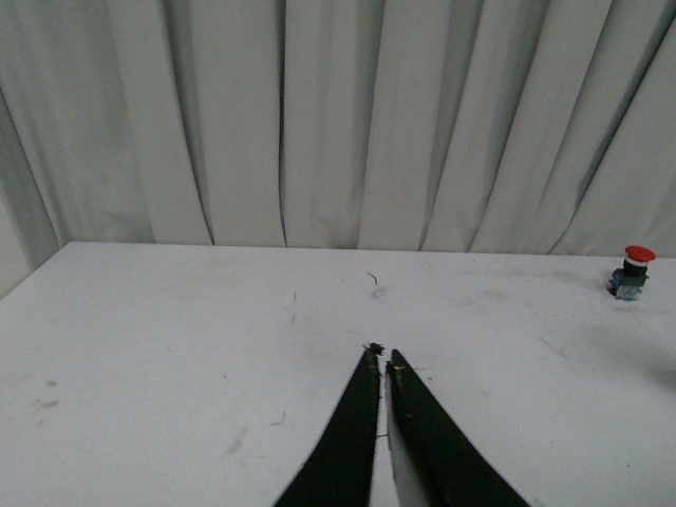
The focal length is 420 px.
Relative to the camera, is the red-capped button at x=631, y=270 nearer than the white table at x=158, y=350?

No.

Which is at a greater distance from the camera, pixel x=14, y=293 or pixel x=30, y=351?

Pixel x=14, y=293.

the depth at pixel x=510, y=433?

16 inches.

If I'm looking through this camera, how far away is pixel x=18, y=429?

16 inches.

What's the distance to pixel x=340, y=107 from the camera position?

23 inches.

